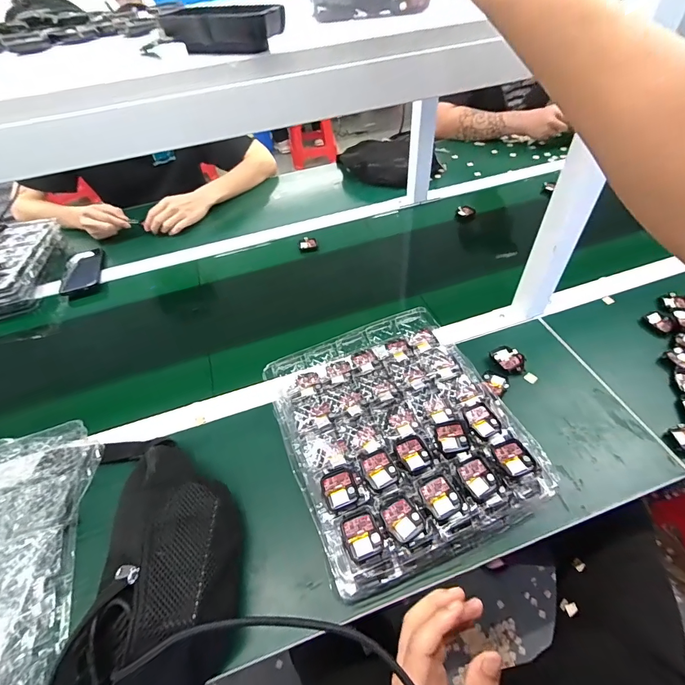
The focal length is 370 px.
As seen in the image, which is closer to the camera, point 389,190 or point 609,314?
point 609,314

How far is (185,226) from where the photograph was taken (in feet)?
2.960

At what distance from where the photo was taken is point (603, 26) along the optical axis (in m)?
0.205

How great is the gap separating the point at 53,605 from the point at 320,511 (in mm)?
288

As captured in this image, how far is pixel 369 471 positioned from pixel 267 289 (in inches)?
35.04

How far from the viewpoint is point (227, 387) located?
2.051 ft

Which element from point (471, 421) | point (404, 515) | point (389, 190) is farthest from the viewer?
point (389, 190)

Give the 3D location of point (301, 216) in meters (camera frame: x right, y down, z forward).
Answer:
(-0.112, -0.344, 1.012)

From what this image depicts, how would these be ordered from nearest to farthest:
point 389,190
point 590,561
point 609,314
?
1. point 590,561
2. point 609,314
3. point 389,190

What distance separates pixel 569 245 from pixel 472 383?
0.257m

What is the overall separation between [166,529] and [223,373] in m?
0.298

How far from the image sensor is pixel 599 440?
0.510m

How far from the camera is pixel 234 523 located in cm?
44.6

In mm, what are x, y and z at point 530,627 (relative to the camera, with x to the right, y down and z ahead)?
(473, 719, 932)

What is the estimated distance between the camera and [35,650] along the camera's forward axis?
35.9 centimetres

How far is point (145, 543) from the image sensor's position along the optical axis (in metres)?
0.362

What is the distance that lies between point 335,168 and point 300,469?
974 millimetres

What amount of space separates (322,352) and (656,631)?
63.8 centimetres

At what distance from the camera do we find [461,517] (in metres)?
0.401

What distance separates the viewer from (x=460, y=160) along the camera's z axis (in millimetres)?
1101

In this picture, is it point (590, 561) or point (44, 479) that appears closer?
point (44, 479)

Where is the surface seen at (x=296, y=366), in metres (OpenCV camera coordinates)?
(-0.066, 0.034, 0.525)

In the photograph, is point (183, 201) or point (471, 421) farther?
point (183, 201)
